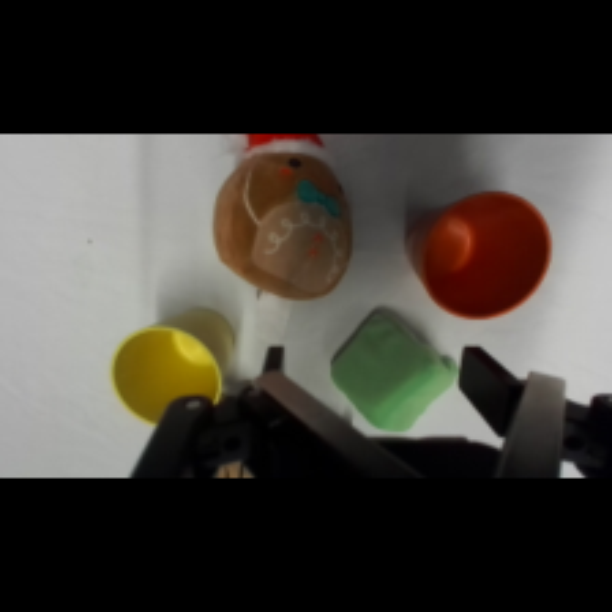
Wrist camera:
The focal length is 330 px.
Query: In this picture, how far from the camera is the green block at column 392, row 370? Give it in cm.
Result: 26.8
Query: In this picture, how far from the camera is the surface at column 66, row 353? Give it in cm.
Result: 31.5
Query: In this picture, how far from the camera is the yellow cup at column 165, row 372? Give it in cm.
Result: 28.4
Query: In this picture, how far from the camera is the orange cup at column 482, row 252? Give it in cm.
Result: 26.5
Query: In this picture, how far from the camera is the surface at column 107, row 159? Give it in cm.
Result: 26.8
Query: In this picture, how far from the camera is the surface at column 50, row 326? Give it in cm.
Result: 30.8
